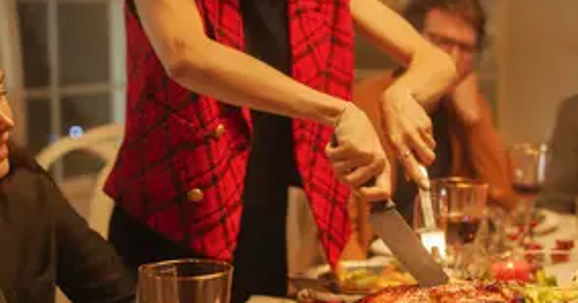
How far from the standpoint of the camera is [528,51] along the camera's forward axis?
498cm

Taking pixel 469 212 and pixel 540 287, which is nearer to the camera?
pixel 540 287

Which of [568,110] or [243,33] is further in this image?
[568,110]

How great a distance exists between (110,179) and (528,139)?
3.19 metres

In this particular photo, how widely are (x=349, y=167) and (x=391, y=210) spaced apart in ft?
0.31

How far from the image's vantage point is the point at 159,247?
7.04 ft

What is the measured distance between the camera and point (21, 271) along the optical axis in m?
1.84

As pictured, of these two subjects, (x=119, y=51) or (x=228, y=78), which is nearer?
(x=228, y=78)

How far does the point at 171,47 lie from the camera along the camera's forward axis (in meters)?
1.83

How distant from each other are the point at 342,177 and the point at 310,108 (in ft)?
0.52

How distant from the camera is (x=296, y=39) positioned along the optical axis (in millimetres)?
2181

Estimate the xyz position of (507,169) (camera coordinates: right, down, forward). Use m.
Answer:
(0.66, 0.06, 3.26)

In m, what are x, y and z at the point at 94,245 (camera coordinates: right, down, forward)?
(-0.34, 0.16, 1.95)

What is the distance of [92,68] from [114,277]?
7.01ft

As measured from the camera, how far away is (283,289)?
2272mm

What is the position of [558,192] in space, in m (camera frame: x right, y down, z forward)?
(0.89, 0.13, 3.54)

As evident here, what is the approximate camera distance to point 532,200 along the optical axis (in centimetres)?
245

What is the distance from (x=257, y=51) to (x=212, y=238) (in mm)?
384

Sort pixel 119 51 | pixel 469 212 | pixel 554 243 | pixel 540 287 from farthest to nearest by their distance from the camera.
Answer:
pixel 119 51 > pixel 554 243 > pixel 469 212 > pixel 540 287

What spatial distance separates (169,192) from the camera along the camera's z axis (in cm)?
209

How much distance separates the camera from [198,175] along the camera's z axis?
2.07m

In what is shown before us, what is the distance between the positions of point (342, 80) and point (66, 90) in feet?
5.89

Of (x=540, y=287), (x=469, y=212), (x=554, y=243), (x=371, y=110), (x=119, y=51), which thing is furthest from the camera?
(x=119, y=51)
